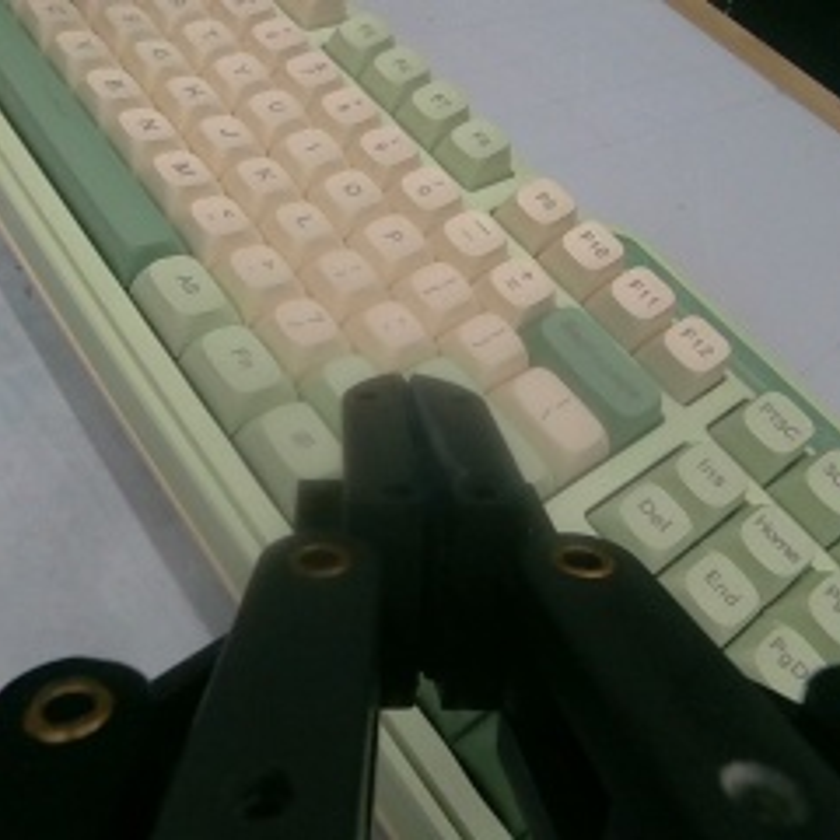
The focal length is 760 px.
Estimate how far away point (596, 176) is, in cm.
29.9
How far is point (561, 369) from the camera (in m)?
0.182
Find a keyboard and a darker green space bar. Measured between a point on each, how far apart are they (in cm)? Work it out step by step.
Keyboard: pixel (292, 232), depth ≈ 18.9 cm
Darker green space bar: pixel (106, 201), depth ≈ 18.4 cm
Gap across the image ≈ 4.5 cm
Depth gap = 18.9 - 18.4 = 0.5 cm
Distance = √(gap across the image² + depth gap²) = √(4.5² + 0.5²) = 4.5 cm
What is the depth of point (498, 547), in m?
0.080
